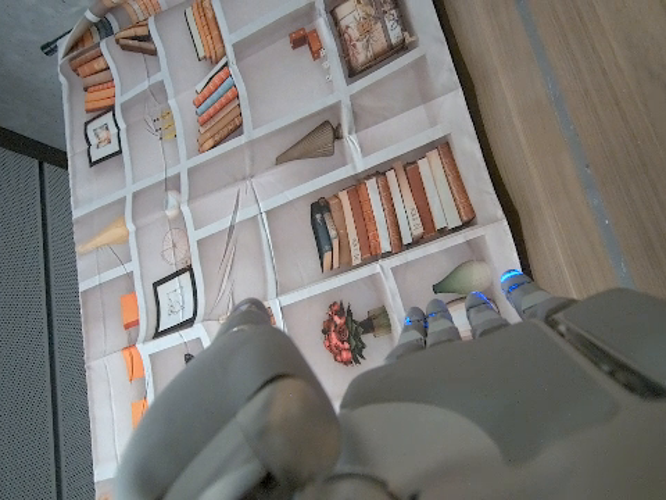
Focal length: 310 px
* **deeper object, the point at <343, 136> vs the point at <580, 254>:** The point at <343, 136>
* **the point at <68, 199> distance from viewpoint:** 139.6 centimeters
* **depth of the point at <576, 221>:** 25.8 centimeters
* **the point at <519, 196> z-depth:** 38.7 centimeters
